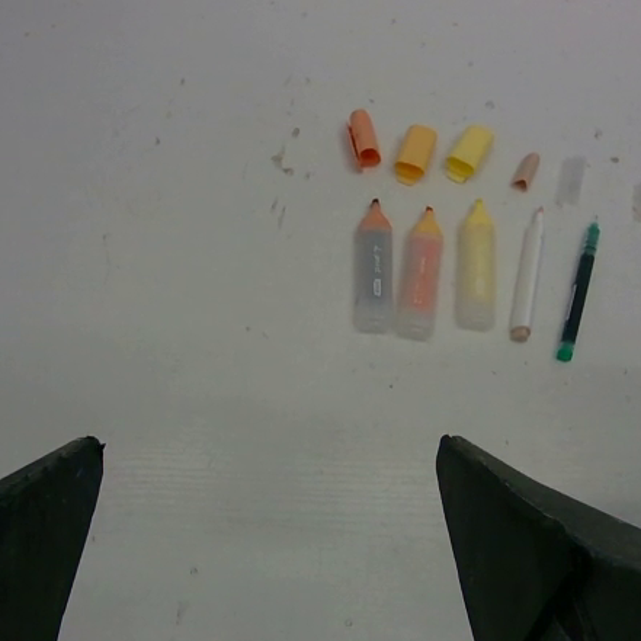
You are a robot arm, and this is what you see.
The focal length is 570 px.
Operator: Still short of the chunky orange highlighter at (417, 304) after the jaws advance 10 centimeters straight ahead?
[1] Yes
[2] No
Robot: [1]
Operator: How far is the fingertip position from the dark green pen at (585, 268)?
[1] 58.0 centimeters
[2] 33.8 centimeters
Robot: [2]
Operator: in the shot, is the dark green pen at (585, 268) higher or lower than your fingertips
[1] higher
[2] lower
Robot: [1]
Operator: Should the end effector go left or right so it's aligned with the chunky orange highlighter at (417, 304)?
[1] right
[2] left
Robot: [1]
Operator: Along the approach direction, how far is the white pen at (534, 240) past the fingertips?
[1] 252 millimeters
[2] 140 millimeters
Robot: [1]
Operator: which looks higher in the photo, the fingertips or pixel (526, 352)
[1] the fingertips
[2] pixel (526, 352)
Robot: [2]
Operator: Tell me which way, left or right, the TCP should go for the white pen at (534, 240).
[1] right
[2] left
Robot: [1]
